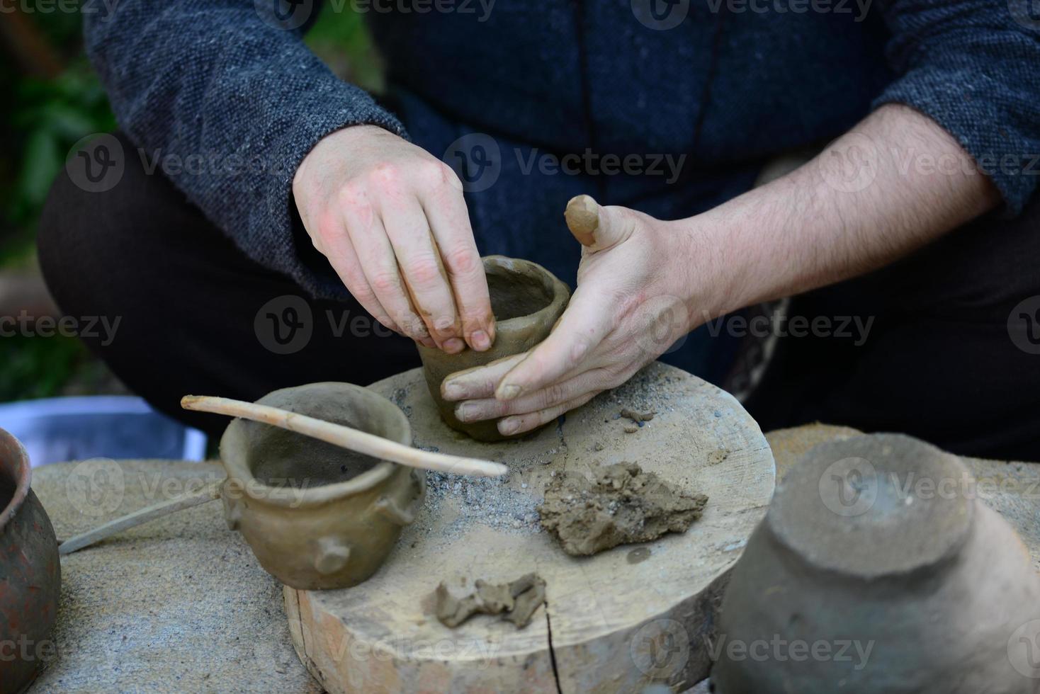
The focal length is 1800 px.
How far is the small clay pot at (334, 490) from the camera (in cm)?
101.5
